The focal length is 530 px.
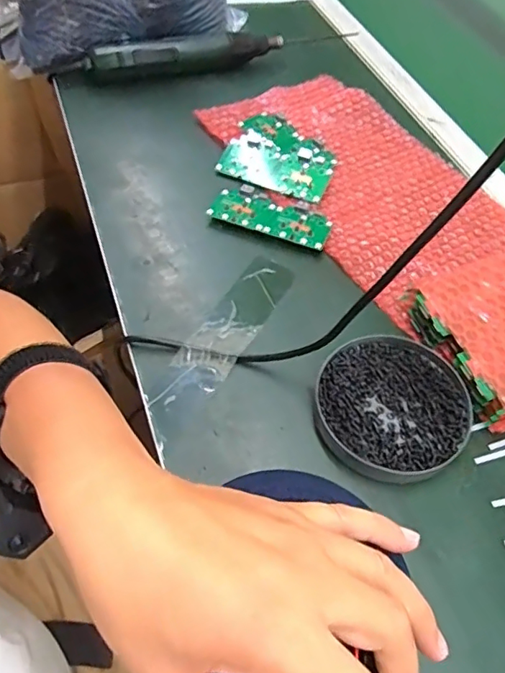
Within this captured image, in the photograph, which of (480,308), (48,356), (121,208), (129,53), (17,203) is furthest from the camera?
(17,203)

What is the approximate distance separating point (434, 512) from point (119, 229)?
0.370m

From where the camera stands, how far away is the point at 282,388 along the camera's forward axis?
0.432 metres

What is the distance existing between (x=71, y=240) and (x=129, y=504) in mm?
950

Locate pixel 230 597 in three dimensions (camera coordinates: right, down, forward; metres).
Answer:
(-0.008, 0.094, 0.190)

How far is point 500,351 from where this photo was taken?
401 mm

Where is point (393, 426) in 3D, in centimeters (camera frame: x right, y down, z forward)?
(10.4, 6.6, 39.0)

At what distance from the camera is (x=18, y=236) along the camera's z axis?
1096 mm

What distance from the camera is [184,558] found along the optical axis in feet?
0.653

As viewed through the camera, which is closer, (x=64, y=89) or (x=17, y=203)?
(x=64, y=89)

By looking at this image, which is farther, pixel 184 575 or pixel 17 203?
pixel 17 203

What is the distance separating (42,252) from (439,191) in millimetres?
813

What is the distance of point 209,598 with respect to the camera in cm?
19.1

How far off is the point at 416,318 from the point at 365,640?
0.281 meters

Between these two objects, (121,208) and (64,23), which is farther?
(64,23)

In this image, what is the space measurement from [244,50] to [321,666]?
687 millimetres

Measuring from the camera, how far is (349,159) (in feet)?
1.908

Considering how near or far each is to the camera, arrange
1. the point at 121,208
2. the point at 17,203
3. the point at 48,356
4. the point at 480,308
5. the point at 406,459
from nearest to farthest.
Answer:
the point at 48,356, the point at 406,459, the point at 480,308, the point at 121,208, the point at 17,203

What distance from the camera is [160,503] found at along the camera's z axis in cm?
21.7

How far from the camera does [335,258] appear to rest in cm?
49.8

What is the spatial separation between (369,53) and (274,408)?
0.541 m

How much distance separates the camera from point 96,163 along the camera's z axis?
589 mm

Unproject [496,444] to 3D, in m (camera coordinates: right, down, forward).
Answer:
(0.182, 0.081, 0.397)
